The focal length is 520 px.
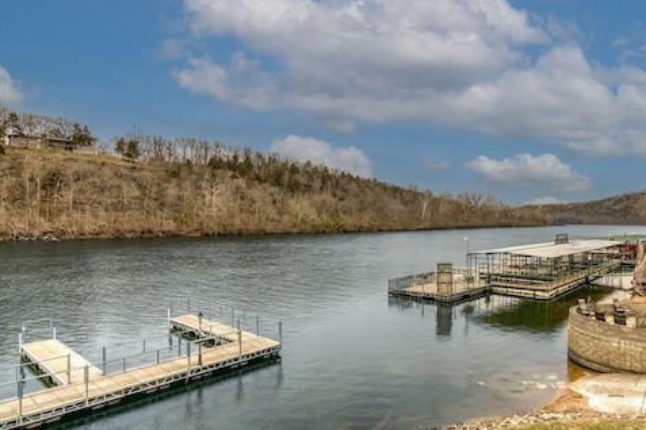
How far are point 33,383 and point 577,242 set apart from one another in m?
67.3

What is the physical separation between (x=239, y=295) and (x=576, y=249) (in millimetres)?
38367

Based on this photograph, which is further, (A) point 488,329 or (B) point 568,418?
(A) point 488,329

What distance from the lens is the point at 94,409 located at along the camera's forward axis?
22.0 meters

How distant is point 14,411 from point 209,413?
7.15 metres

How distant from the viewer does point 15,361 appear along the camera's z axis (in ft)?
96.6

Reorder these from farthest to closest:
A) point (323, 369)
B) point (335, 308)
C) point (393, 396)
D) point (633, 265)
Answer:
1. point (633, 265)
2. point (335, 308)
3. point (323, 369)
4. point (393, 396)

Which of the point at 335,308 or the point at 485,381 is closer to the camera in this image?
the point at 485,381

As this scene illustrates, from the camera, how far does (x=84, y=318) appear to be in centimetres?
3979

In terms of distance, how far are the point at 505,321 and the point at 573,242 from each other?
38000mm

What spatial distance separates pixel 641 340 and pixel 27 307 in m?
43.3

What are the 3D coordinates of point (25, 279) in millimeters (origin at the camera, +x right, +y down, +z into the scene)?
(-31519, 6891, 56980)

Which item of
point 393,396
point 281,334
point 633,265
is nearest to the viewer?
point 393,396

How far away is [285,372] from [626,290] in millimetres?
40740

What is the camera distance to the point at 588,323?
26683 mm

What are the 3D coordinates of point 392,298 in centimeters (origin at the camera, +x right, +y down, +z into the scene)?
(658, 793, 4918)

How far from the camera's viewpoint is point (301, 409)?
73.4 ft

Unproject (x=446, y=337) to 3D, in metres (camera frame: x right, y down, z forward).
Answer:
(8.44, 8.39, 35.18)

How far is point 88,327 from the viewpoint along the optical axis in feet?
121

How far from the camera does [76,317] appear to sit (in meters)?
40.2

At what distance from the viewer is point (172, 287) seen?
53981 mm

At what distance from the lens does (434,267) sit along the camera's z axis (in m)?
72.7

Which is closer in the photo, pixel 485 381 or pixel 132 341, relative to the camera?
pixel 485 381
